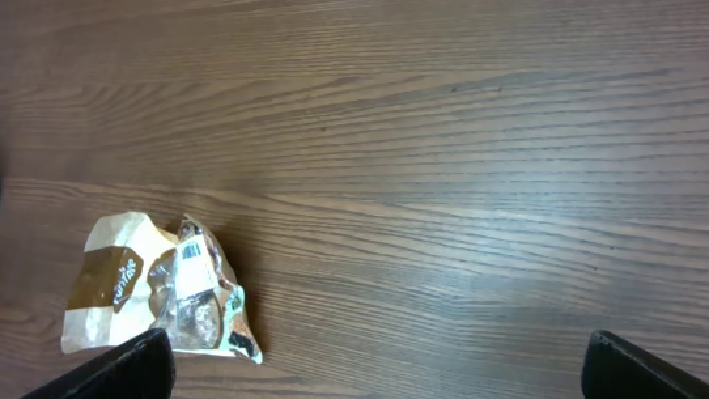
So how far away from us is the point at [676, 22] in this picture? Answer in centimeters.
31 centimeters
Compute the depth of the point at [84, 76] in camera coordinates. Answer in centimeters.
55 centimeters
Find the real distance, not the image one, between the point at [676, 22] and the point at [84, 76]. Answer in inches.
25 inches
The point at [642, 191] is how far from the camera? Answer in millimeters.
306 millimeters
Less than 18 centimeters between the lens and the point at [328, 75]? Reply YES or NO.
NO
